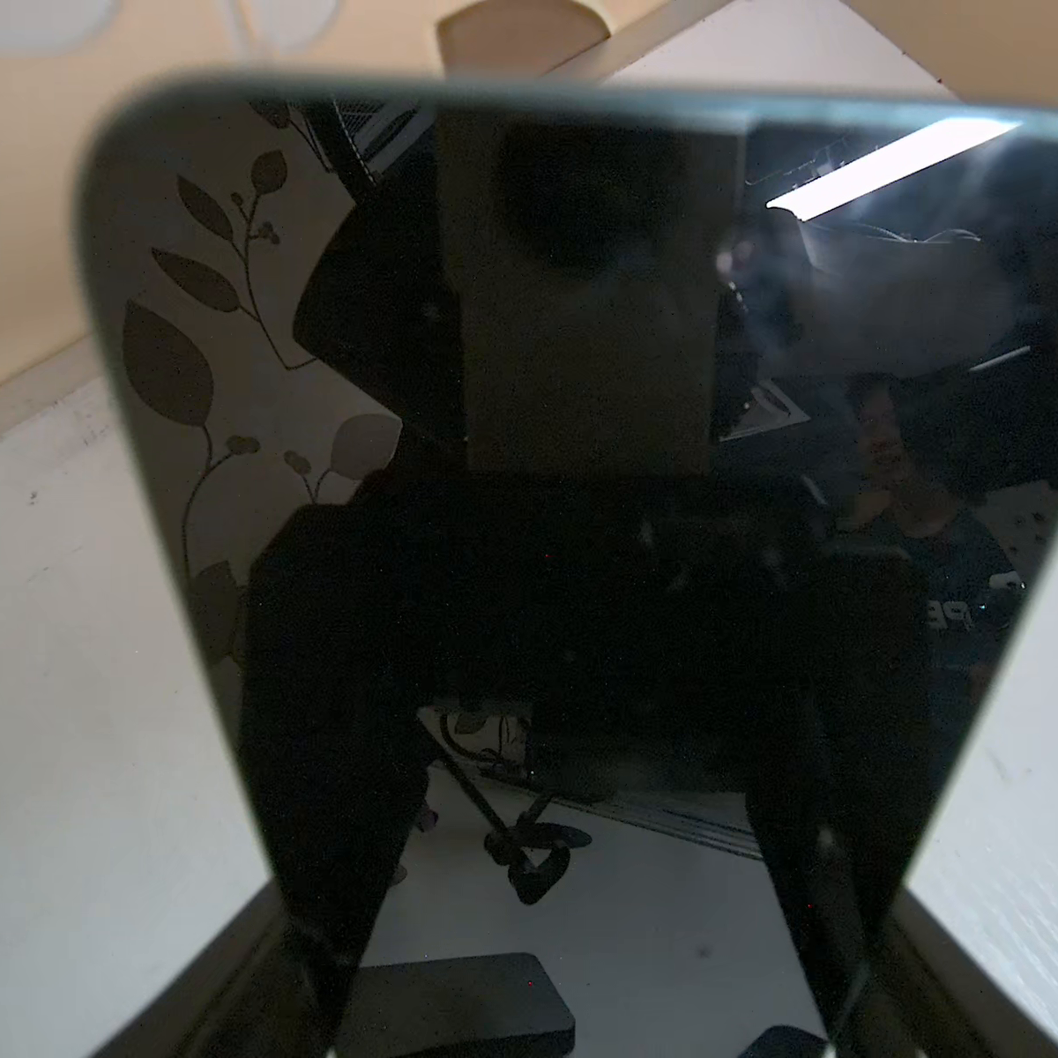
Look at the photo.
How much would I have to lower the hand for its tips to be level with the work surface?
9.3 cm

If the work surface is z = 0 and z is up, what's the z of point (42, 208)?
3.1 cm

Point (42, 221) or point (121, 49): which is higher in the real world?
point (121, 49)

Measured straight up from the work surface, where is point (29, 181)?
3.9 cm

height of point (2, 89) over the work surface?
6.3 cm

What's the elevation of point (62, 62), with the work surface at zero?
6.3 cm

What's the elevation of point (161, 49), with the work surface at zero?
5.6 cm

